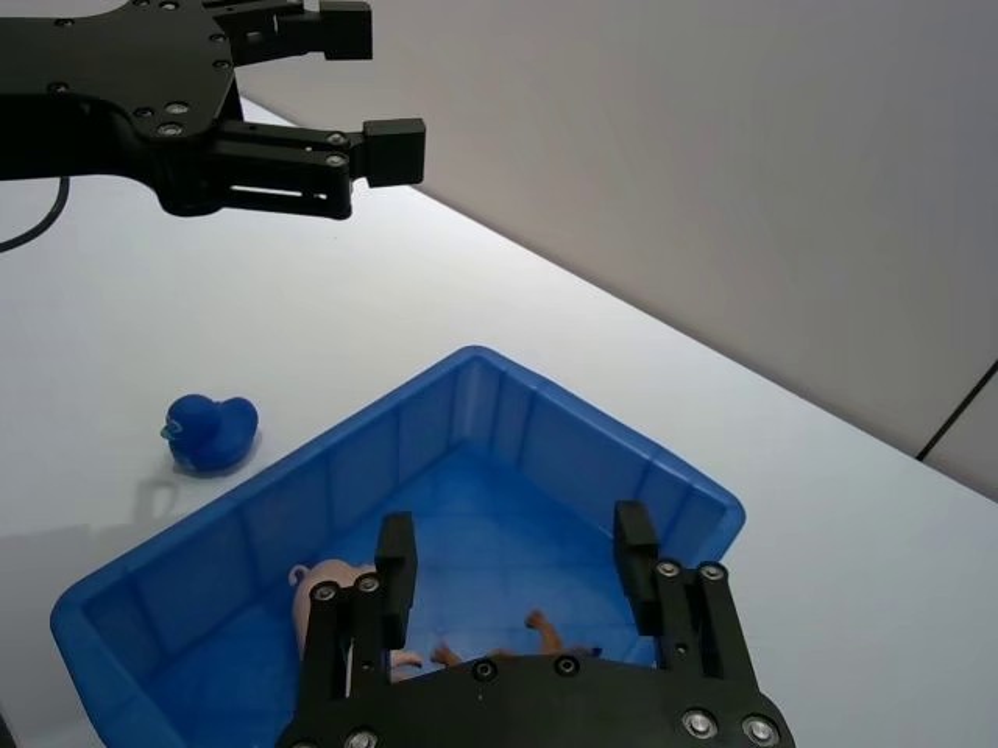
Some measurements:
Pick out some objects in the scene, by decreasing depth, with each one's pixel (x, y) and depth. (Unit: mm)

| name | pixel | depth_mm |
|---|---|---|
| blue plastic bin | [510, 482] | 380 |
| blue rubber duck | [205, 435] | 345 |
| brown toy animal | [443, 655] | 295 |
| pink toy pig | [340, 572] | 289 |

